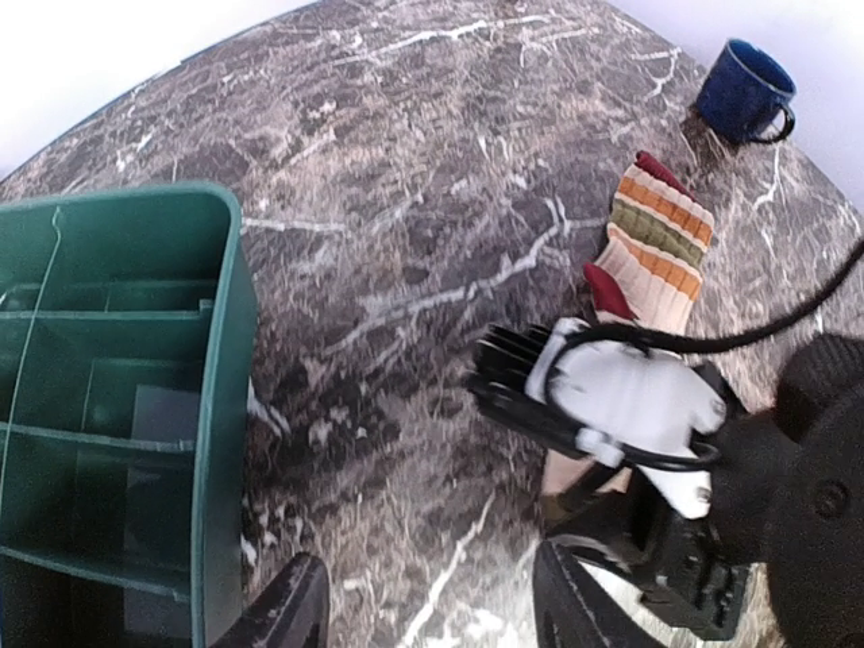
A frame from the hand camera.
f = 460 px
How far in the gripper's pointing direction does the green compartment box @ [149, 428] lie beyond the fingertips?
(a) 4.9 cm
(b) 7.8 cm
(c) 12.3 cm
c
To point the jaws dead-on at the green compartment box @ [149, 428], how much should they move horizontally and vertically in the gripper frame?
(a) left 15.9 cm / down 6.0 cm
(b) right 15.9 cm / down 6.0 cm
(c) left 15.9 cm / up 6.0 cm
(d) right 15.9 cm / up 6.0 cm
a
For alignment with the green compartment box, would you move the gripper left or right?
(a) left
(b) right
a
